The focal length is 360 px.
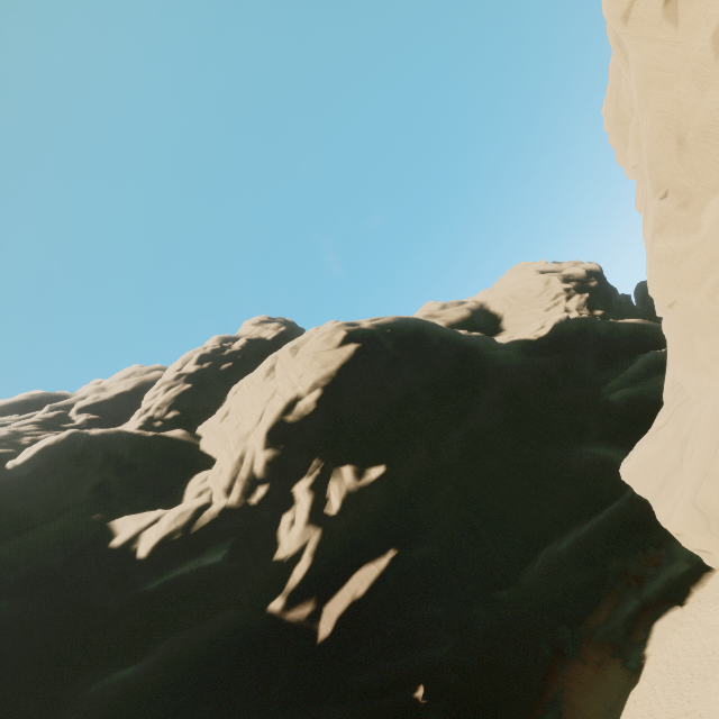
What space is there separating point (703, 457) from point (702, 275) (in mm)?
4754

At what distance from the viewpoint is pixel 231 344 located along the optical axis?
65.6 m

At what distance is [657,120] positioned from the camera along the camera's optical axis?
31.1 feet

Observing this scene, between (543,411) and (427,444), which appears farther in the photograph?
(543,411)

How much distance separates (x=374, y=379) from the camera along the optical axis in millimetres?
37625

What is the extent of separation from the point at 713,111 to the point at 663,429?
10964 millimetres

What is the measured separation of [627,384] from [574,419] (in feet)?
24.9

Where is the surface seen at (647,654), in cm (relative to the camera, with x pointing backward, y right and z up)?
(-2106, 1688, -1728)

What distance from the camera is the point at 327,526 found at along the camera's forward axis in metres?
28.9

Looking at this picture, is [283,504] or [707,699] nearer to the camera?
[707,699]

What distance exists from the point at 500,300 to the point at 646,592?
59.3 metres

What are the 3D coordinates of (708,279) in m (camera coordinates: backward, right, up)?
(-8.94, 8.67, 2.00)

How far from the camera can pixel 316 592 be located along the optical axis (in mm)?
25359

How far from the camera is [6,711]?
66.6 ft

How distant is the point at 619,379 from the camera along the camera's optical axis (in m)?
41.2

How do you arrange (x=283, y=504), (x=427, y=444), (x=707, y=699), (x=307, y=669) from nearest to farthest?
1. (x=707, y=699)
2. (x=307, y=669)
3. (x=283, y=504)
4. (x=427, y=444)

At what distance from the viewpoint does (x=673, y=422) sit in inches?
524

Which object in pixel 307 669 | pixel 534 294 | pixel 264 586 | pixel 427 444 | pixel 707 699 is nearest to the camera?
pixel 707 699

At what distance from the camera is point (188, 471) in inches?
1574

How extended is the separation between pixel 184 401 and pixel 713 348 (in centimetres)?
5441

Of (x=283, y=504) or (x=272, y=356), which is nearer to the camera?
(x=283, y=504)

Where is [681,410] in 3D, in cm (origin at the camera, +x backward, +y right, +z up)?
(-1284, 1149, -183)

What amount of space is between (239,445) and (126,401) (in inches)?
1705
